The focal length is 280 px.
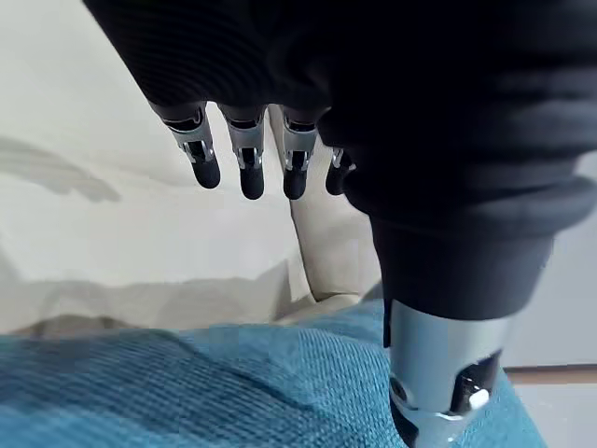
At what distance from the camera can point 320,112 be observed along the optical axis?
112 millimetres

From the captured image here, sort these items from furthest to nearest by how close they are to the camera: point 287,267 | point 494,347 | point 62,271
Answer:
point 287,267, point 62,271, point 494,347

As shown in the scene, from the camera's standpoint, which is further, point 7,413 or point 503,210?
point 7,413

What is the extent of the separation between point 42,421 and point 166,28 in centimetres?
11.3

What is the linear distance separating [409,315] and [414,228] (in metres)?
0.024

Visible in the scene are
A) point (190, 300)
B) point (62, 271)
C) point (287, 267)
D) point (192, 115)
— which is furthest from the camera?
point (287, 267)

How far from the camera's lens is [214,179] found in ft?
0.581

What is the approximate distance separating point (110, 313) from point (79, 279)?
0.031 m

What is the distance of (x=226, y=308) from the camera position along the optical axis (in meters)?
0.289

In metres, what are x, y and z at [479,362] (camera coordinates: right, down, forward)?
(0.041, 0.030, 0.066)

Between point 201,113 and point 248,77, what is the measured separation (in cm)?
6.3

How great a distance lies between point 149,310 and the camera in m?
0.226

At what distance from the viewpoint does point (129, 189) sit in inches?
9.49

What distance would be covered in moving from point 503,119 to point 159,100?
0.093m

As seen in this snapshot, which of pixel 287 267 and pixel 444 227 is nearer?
pixel 444 227

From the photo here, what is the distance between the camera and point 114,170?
23.5 cm

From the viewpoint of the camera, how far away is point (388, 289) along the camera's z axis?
7.2 cm

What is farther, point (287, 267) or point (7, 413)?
point (287, 267)

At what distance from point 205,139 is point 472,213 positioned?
135 mm

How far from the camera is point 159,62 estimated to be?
72 millimetres

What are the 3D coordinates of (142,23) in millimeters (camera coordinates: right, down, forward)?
(-36, -45, 61)

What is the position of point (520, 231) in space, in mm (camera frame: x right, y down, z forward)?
(39, 0, 51)

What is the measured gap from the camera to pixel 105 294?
8.05 inches
